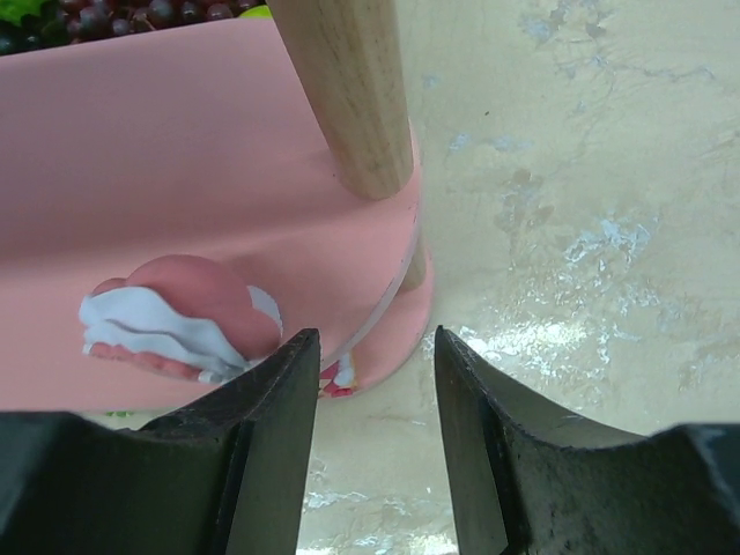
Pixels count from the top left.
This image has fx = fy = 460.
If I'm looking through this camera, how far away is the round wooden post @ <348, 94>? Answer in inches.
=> 4.7
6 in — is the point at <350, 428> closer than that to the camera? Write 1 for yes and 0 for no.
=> 0
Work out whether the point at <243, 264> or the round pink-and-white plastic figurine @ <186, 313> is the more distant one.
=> point at <243, 264>
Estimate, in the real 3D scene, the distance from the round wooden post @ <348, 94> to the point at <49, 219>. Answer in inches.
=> 6.3
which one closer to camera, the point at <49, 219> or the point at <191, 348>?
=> point at <191, 348>
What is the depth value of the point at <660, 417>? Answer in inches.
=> 12.7
